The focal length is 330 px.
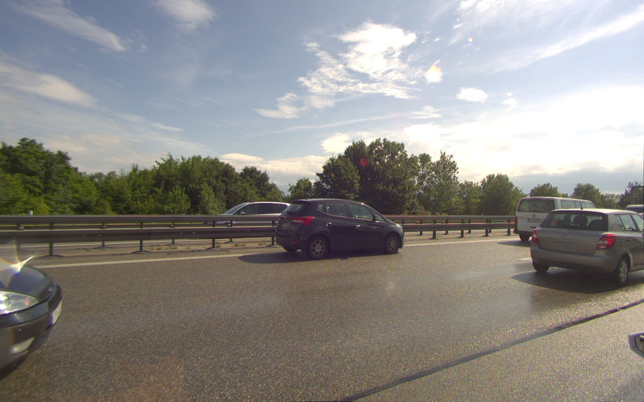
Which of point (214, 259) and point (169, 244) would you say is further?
point (169, 244)

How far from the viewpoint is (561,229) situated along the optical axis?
678 centimetres

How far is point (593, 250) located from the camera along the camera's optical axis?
6.33 metres

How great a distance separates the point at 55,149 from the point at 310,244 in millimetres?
57105

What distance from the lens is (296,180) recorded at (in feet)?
143

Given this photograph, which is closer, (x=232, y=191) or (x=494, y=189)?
(x=232, y=191)

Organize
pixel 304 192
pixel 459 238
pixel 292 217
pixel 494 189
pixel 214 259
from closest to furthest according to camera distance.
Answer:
1. pixel 214 259
2. pixel 292 217
3. pixel 459 238
4. pixel 304 192
5. pixel 494 189

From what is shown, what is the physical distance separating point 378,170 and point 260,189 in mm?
38006

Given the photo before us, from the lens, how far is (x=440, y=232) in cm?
1748

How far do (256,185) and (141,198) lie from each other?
27646 mm

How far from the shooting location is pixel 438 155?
54.4m

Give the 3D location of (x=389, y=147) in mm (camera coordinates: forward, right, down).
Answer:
(48209, 9519, -7809)

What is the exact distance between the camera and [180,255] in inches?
331

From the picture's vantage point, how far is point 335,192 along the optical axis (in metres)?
41.1

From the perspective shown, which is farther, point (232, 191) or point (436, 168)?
point (232, 191)

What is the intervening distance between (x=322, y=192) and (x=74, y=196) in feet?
128

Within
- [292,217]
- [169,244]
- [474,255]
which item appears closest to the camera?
[292,217]

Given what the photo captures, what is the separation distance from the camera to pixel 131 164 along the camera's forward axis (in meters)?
54.3

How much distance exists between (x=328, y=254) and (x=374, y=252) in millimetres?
1509

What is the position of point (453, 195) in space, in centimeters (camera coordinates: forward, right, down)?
(6644, 2596, -146)

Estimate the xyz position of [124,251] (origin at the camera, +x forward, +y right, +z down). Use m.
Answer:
(8.92, -5.40, 1.25)

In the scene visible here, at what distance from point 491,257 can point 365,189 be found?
36.5 meters

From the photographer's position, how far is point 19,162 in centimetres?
4434
